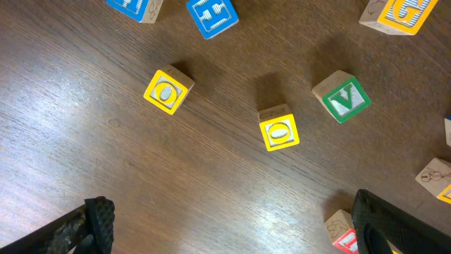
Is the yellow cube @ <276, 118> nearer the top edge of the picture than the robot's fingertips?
yes

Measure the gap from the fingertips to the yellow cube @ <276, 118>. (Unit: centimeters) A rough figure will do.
about 12 cm

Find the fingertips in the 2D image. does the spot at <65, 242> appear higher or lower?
lower

